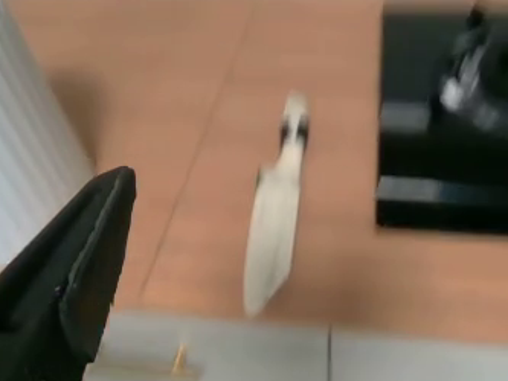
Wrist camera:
1. how wide the speckled white blade at [273, 220] is? Use centimeters. Digits only.
4.1
2. Please tell me the depth of the speckled white blade at [273, 220] as seen from the camera. Use centimeters. Digits only.
44.5
